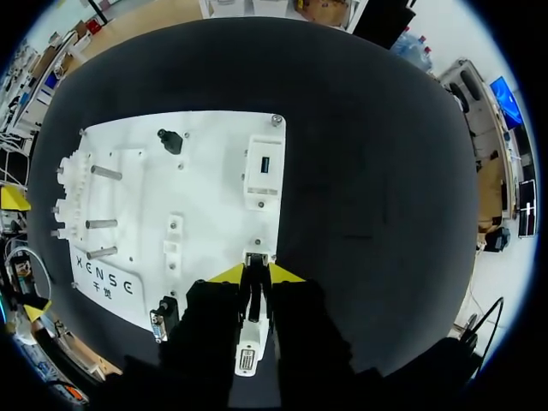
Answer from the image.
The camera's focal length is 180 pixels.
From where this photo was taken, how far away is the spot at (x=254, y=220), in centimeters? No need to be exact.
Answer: 15 cm
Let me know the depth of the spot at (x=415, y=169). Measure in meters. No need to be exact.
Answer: 0.17 m
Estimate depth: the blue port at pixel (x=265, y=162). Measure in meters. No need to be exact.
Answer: 0.14 m
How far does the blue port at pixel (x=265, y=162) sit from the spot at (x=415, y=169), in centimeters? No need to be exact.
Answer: 19 cm
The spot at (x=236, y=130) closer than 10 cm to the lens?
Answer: no
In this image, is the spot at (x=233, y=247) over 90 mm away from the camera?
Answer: yes
